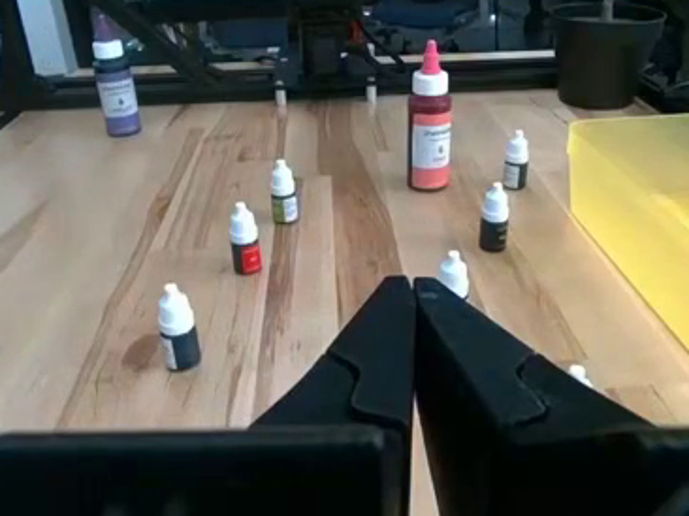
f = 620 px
Operator: Is the small dark food coloring bottle @ (179, 332) beyond where the jaws end up after a 30 centimeters advance along their pointing direction? Return a boolean.
Robot: False
Operator: Please tell me if, in the camera image, the end effector must shift up or down to be aimed at the small dark food coloring bottle @ (179, 332). Use a full sentence.
Robot: To aim directly at the small dark food coloring bottle @ (179, 332), the end effector must shift, in its own camera frame, down.
Operator: L/R offset to the small dark food coloring bottle @ (179, 332) from the tips? Use a full sentence.
Robot: The left-right offset of the small dark food coloring bottle @ (179, 332) with respect to the end effector is 10.0 centimeters to the left.
